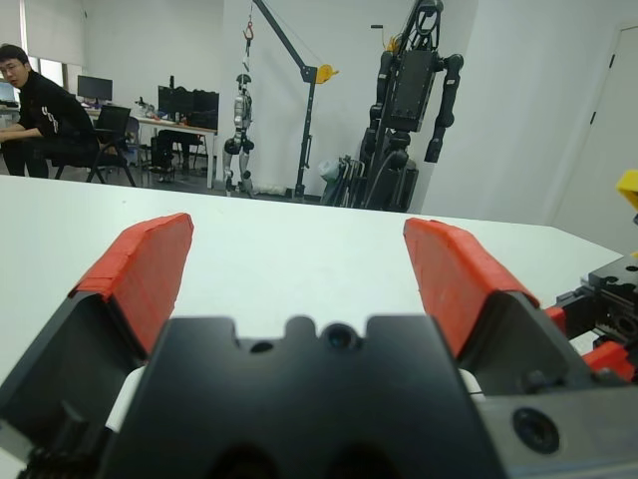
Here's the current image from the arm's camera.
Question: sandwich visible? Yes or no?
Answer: No.

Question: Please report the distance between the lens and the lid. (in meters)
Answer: Lid not visible.

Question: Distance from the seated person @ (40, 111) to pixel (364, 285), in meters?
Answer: 2.55

